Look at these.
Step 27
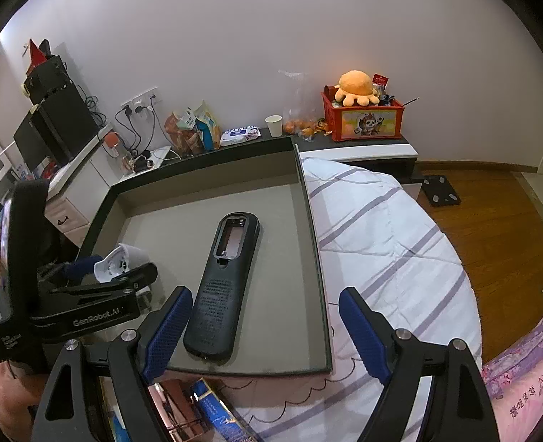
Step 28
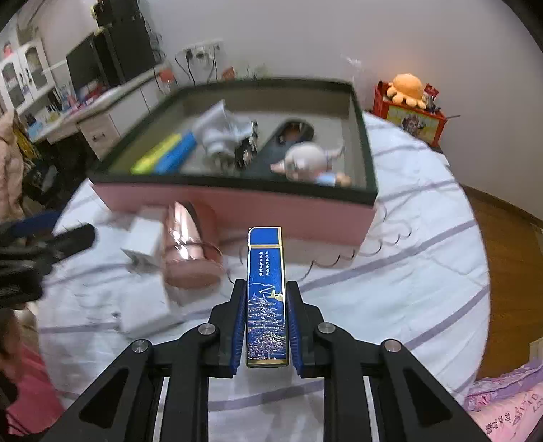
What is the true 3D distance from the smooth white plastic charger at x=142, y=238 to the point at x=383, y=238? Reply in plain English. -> Close to 20.5 centimetres.
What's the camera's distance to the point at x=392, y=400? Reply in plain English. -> I'd say 4.1 centimetres.
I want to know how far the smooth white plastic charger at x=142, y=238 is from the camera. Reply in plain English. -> 16.7 centimetres.
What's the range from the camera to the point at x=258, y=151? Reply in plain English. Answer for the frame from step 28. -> It's about 23.2 centimetres away.
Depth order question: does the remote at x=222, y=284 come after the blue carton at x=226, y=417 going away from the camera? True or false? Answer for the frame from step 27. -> true
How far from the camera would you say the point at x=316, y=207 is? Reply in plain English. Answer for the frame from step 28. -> 14.7 centimetres, roughly.
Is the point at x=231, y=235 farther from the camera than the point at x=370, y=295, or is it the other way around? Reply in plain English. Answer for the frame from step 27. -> the point at x=231, y=235
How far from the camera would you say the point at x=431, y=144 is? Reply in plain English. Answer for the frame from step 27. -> About 106.9 centimetres from the camera.
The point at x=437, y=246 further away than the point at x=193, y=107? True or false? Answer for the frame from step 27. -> false
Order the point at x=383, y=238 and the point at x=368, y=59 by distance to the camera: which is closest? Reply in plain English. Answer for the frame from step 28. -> That would be the point at x=383, y=238.
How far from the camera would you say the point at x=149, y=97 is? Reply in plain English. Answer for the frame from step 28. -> 92.5 centimetres.
